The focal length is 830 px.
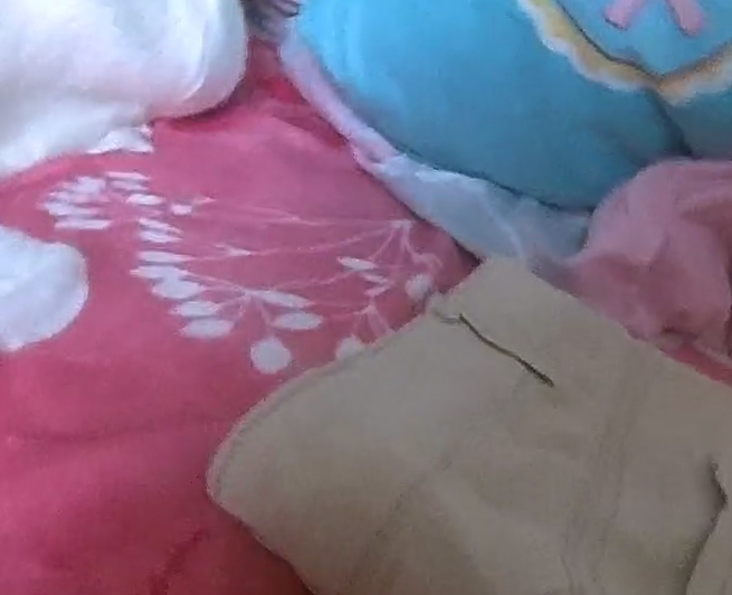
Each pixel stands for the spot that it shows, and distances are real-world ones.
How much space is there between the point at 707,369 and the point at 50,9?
1.159ft

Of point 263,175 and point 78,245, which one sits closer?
point 78,245

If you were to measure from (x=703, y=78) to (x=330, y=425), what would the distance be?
21.9 centimetres

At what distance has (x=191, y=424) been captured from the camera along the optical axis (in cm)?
23.0

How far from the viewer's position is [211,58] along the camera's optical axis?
1.434 ft

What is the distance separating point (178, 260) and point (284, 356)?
7.0 cm

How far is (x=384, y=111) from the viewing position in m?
0.444

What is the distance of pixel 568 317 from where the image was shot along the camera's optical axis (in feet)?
1.025

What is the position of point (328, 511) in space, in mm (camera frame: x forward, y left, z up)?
(176, 9, -46)

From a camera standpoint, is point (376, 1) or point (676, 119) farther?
point (376, 1)

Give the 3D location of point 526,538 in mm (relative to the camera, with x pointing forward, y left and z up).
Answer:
(188, -38, -56)

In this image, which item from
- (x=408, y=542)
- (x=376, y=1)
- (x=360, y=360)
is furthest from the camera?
(x=376, y=1)

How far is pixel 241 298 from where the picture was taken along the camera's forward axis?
1.001 ft

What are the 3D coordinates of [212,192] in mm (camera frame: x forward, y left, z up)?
(391, 72, 51)

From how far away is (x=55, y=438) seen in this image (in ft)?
0.669

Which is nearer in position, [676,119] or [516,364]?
[516,364]

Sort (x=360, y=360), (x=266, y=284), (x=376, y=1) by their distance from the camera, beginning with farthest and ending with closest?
1. (x=376, y=1)
2. (x=266, y=284)
3. (x=360, y=360)

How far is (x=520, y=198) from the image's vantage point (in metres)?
0.423

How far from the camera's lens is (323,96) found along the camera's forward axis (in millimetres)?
511

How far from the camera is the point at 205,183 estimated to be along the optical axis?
1.306 feet

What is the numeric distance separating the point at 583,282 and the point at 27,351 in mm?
256

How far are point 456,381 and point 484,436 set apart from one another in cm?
2.3

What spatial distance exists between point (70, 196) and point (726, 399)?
28.0 cm
